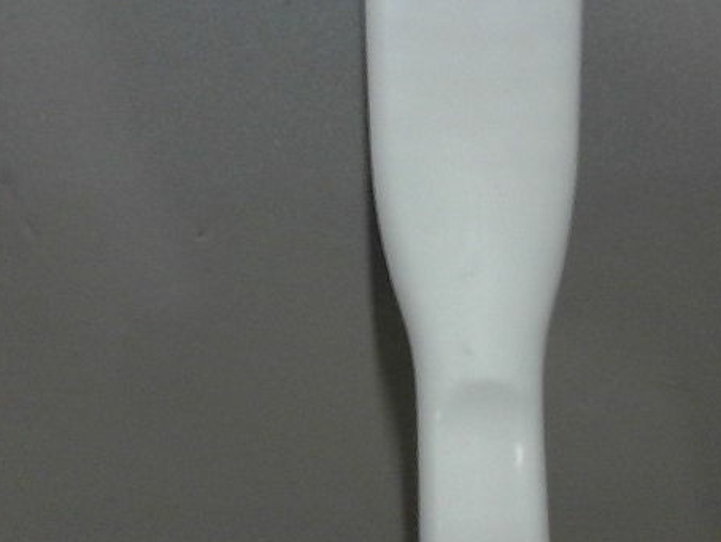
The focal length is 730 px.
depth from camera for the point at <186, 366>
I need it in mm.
approx. 200 millimeters
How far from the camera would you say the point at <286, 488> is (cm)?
approx. 20.2 centimeters
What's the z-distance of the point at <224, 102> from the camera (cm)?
approx. 19.1 centimeters
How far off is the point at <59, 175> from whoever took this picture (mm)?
approx. 197 millimeters
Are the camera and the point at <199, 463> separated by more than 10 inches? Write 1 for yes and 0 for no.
0
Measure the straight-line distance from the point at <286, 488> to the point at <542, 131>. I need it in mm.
approx. 120 millimeters
